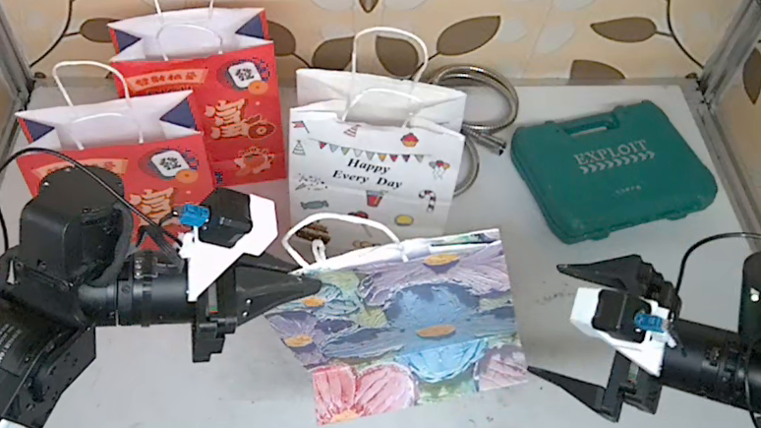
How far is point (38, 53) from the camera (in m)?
1.236
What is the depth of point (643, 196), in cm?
102.4
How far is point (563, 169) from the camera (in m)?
1.055
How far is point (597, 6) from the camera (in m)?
1.133
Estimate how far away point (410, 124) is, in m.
0.834
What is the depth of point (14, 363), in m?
0.451
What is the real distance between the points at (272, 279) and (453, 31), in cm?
74.2
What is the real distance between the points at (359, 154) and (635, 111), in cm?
51.4
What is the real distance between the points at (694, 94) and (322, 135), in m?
0.752
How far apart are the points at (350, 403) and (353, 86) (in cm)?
36.8
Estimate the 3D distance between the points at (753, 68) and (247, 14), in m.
0.842
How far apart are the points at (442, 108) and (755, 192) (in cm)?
63.5
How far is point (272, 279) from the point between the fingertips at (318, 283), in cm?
4.7
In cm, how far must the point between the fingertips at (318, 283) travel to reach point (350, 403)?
18.2
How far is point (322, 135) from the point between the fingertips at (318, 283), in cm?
30.0
